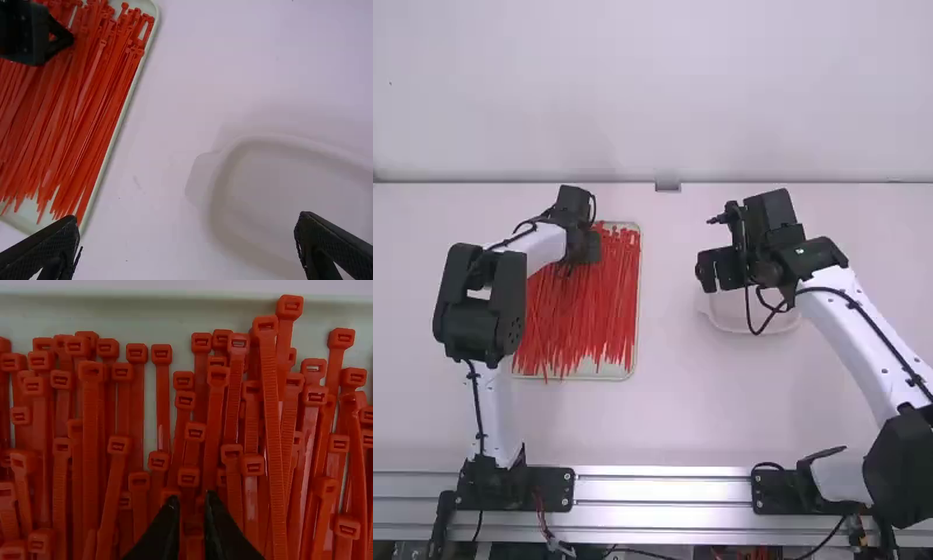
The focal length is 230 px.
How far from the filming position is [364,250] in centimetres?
6.2

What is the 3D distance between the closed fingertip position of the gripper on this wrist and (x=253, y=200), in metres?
0.197

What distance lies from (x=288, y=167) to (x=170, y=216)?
15.7 centimetres

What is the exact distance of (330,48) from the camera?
27.8 cm

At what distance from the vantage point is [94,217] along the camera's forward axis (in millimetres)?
315

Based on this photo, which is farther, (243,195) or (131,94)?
(131,94)

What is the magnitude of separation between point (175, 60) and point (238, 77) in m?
0.090

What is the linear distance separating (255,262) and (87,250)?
22.2 cm

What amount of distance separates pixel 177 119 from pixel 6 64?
30.1 cm

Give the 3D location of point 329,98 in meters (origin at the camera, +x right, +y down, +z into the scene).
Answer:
(0.169, -0.053, 0.271)

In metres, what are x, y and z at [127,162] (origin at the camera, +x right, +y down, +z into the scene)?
(-0.082, 0.028, 0.314)

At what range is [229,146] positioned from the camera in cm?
24.8

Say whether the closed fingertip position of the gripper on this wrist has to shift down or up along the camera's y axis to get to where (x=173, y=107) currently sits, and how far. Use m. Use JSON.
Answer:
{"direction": "up", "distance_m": 0.083}

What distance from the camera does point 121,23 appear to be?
334mm

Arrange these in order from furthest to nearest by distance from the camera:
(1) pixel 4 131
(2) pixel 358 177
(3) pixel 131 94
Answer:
(1) pixel 4 131
(3) pixel 131 94
(2) pixel 358 177

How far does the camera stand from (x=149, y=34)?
1.069 feet

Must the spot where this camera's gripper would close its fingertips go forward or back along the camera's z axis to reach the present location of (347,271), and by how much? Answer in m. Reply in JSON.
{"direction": "back", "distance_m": 0.028}

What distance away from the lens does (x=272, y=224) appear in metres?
0.264

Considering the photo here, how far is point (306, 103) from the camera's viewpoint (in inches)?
10.83

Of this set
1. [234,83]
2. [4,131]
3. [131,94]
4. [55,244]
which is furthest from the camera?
[4,131]

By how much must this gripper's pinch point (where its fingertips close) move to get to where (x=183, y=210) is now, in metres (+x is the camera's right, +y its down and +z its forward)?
(-0.005, 0.051, 0.195)

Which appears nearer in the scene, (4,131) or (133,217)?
(133,217)

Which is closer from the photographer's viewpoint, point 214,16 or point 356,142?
point 356,142

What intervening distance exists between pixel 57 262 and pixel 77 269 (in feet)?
0.934

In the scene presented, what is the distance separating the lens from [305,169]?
0.264m

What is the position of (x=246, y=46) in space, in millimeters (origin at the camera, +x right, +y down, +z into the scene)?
(78, -127, 299)

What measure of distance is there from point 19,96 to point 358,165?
18.23 inches
